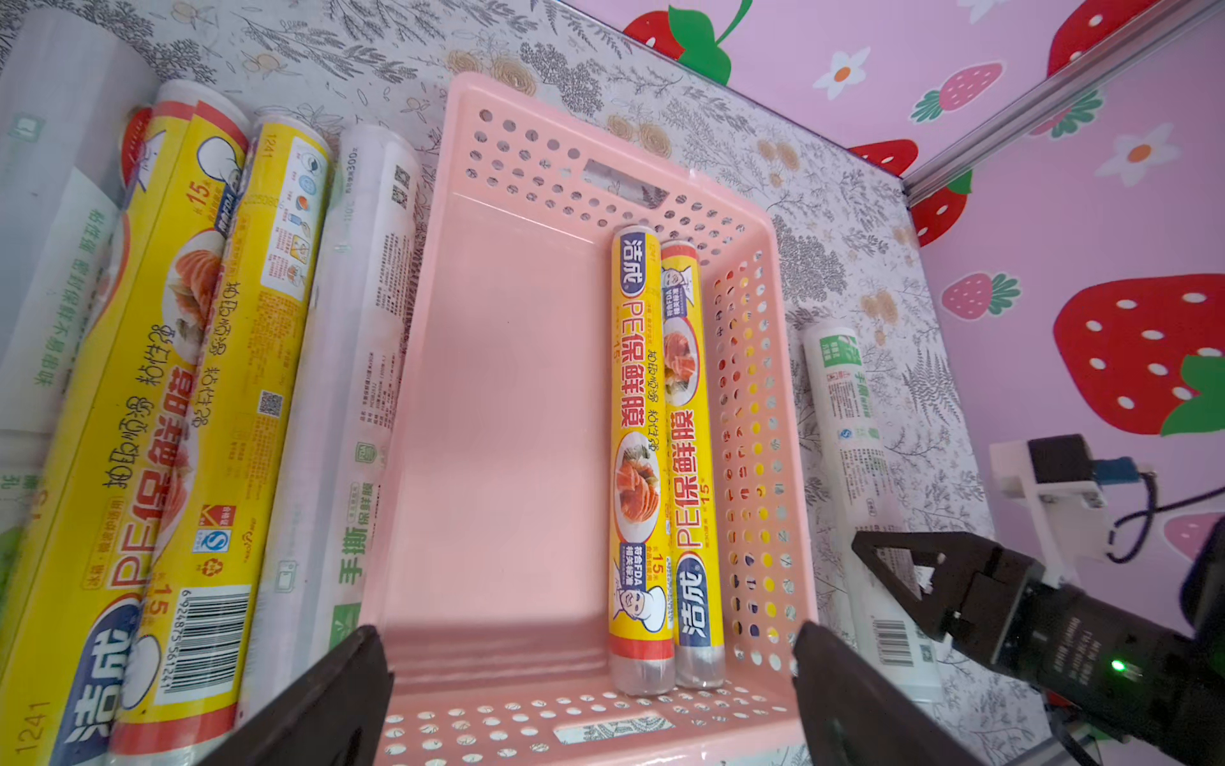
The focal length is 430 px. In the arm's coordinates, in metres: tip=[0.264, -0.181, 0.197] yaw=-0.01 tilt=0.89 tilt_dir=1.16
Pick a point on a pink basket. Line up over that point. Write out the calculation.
Pink basket: at (487, 586)
Going straight down, the gripper lands at: (462, 587)
Error right in the image ≈ 0.014 m
Error up in the image ≈ 0.000 m
Image right, in the arm's axes = (cos(yaw), sin(yaw)) = (cos(-0.01), sin(-0.01)) = (1.000, -0.010)
Image up, in the arm's axes = (-sin(yaw), cos(yaw)) = (0.010, 1.000)
Move = error right × image right + error up × image up = 0.014 × (1.000, -0.010) + 0.000 × (0.010, 1.000) = (0.014, 0.000) m
New position = tip + move = (0.264, -0.181) + (0.014, 0.000) = (0.278, -0.181) m
Length of the move = √(0.014² + 0.000²) = 0.014 m
Lined up to begin with (within 0.02 m)? 0.014 < 0.02, so yes
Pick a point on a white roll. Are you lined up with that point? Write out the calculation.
White roll: at (895, 647)
Going straight down, the gripper lands at: (462, 587)
Error right in the image ≈ 0.333 m
Error up in the image ≈ -0.051 m
Image right, in the arm's axes = (cos(yaw), sin(yaw)) = (cos(-0.01), sin(-0.01)) = (1.000, -0.010)
Image up, in the arm's axes = (-sin(yaw), cos(yaw)) = (0.010, 1.000)
Move = error right × image right + error up × image up = 0.333 × (1.000, -0.010) + (-0.051) × (0.010, 1.000) = (0.332, -0.054) m
New position = tip + move = (0.264, -0.181) + (0.332, -0.054) = (0.596, -0.235) m
Length of the move = √(0.332² + (-0.054)²) = 0.336 m
Lined up (within 0.02 m)? 0.336 ≥ 0.02, so no
